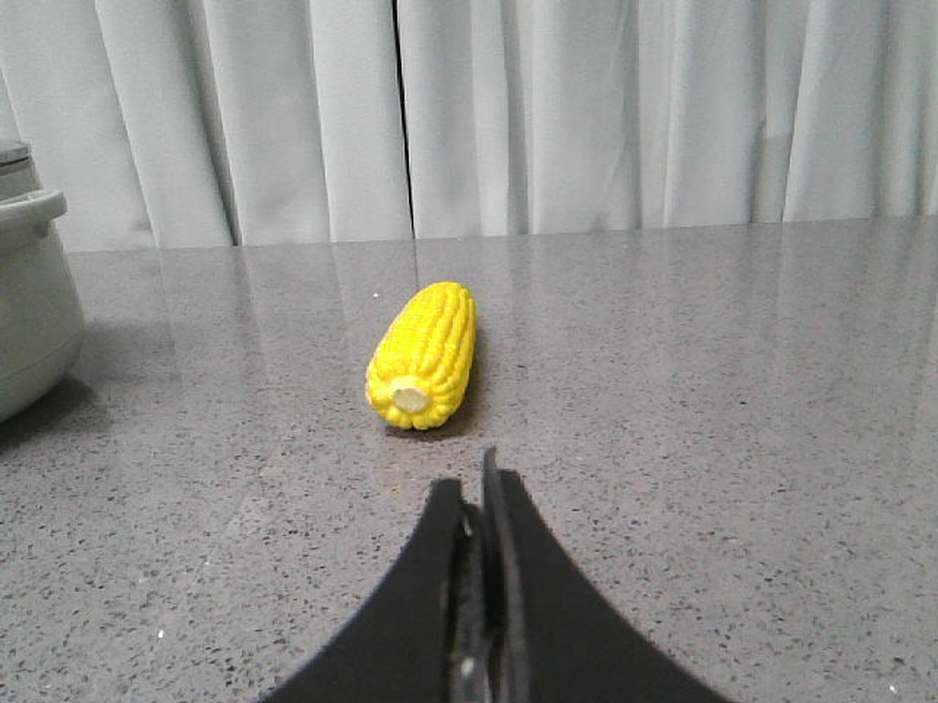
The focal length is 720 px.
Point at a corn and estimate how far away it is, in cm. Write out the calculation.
Position in the image: (421, 362)
Endpoints: (378, 345), (470, 363)
Apparent size = sqrt((470 - 378)**2 + (363 - 345)**2) = 94 px
Real size ~ 4.9 cm
Depth = focal length * real size / apparent size = 720 * 4.9 / 94 = 37.5 cm
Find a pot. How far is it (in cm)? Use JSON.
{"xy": [40, 308], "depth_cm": 38.8}
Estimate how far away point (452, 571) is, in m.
0.08
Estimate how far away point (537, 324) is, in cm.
51.3
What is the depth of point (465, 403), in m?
0.40
